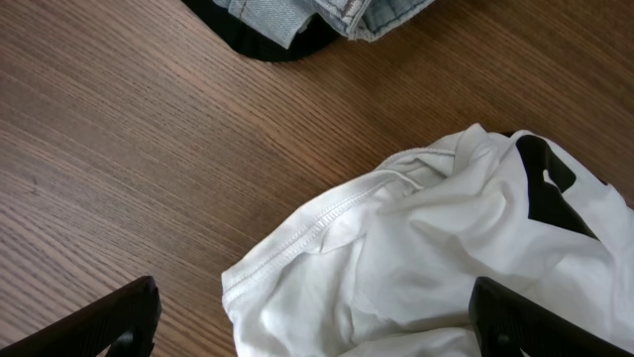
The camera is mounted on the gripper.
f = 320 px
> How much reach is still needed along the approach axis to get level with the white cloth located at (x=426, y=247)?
About 81 millimeters.
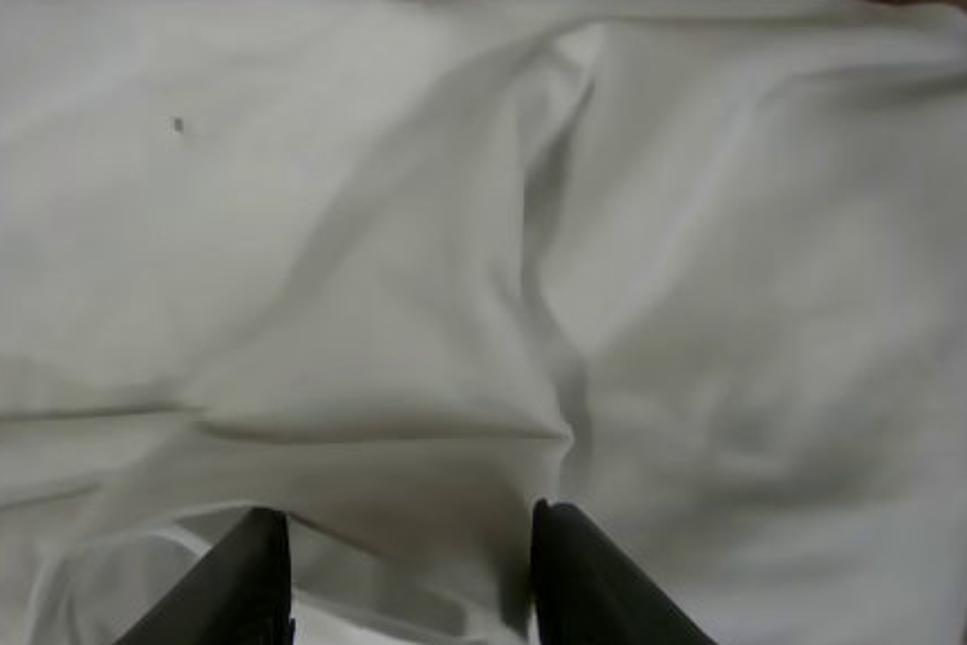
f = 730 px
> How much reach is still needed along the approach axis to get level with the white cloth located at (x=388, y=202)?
About 48 millimeters.
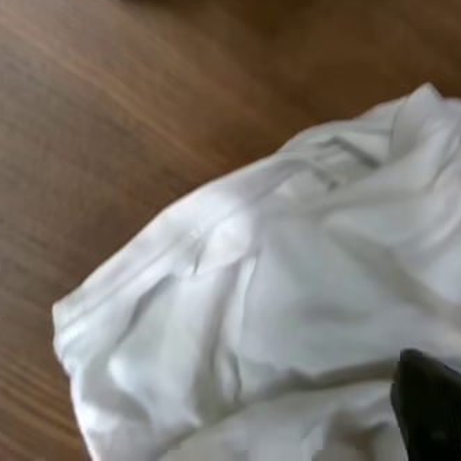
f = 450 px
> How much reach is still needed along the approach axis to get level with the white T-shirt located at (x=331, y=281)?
About 92 millimeters.
